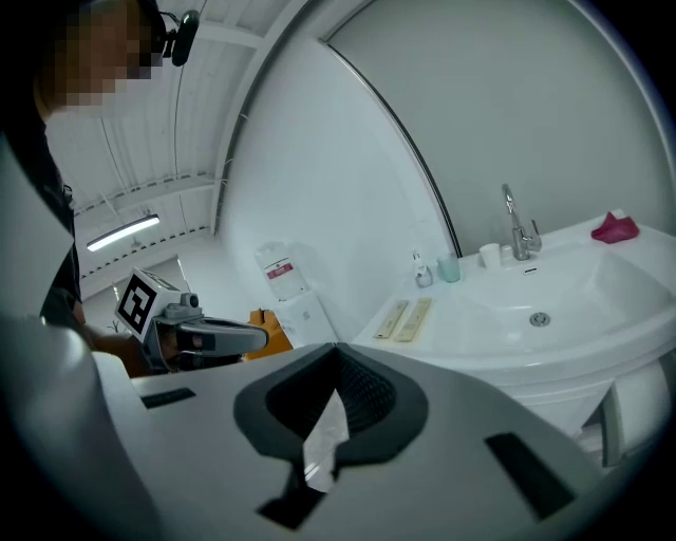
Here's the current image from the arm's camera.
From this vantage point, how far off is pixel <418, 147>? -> 0.62 m.
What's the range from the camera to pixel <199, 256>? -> 2.95 m.
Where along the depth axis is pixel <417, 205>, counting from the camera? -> 0.61 m.
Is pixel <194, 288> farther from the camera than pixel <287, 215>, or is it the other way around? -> Pixel <194, 288>.
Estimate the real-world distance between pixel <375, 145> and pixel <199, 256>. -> 4.10 m.
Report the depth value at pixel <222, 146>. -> 1.35 m.
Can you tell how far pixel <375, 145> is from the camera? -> 0.62 m.
